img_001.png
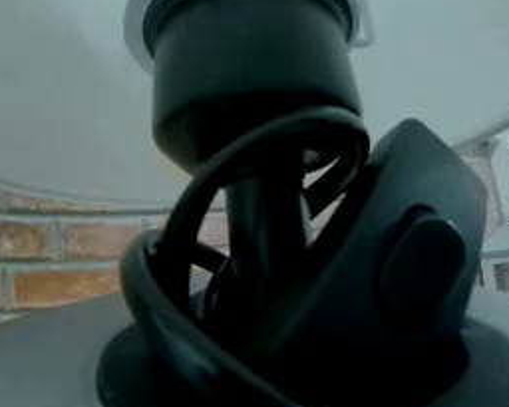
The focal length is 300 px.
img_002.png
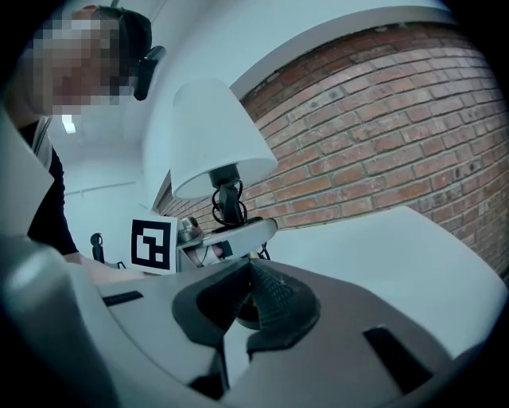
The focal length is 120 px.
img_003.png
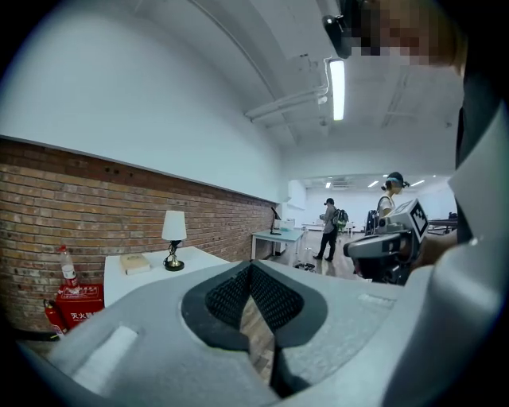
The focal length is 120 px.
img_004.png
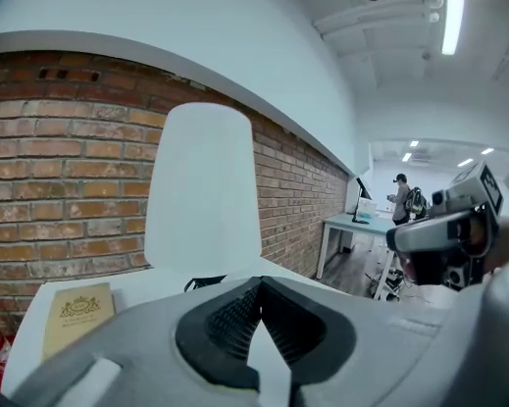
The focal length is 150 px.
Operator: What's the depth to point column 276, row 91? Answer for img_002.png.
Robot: Approx. 0.423 m
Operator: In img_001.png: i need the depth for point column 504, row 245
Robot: Approx. 1.268 m
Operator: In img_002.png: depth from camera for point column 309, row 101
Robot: Approx. 0.364 m
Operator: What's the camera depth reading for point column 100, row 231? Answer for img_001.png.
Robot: Approx. 0.414 m
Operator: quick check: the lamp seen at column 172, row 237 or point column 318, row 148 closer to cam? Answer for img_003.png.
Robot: The lamp seen at column 172, row 237
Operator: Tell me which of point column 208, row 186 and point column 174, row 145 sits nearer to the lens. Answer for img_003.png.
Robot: Point column 174, row 145
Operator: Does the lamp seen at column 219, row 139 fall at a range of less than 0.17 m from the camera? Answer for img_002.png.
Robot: Yes
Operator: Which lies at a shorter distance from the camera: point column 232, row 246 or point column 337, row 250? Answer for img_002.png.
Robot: Point column 232, row 246
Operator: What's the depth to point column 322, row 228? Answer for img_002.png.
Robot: Approx. 0.420 m
